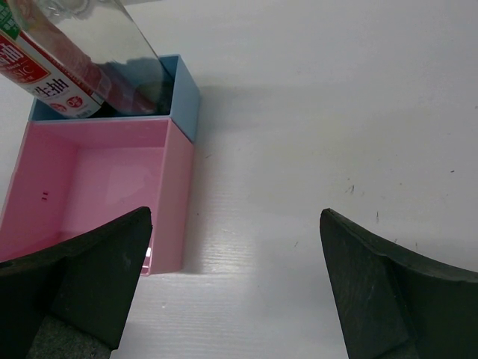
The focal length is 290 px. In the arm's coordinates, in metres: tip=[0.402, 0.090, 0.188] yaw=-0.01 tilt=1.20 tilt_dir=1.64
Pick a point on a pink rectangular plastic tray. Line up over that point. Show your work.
Pink rectangular plastic tray: at (85, 172)
Going straight down, the gripper lands at: (272, 246)
Offset right in the image: about -0.233 m
Offset up in the image: about 0.094 m
Image right, in the arm's axes = (cos(yaw), sin(yaw)) = (cos(-0.01), sin(-0.01)) = (1.000, -0.010)
Image up, in the arm's axes = (-sin(yaw), cos(yaw)) = (0.010, 1.000)
Move = offset right * image right + offset up * image up = -0.233 * (1.000, -0.010) + 0.094 * (0.010, 1.000) = (-0.232, 0.096) m
Target = tip + move = (0.402, 0.090) + (-0.232, 0.096) = (0.170, 0.186) m
Distance to move = sqrt((-0.232)^2 + 0.096^2) = 0.251 m
Lined up already (within 0.02 m)? 0.251 >= 0.02, so no
